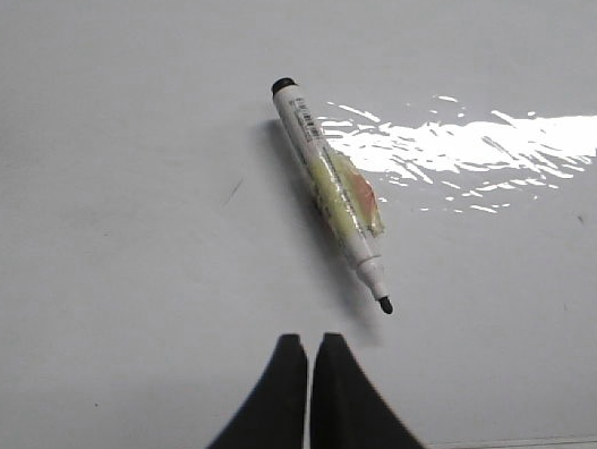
Can you estimate how far the uncapped marker at (331, 191) is from the board at (119, 250)? -> Roughly 10.7 cm
How far does pixel (170, 282) sit from pixel (531, 293)? -> Roughly 17.5 cm
i need the depth for the uncapped marker at (331, 191) -> Roughly 26.2 cm
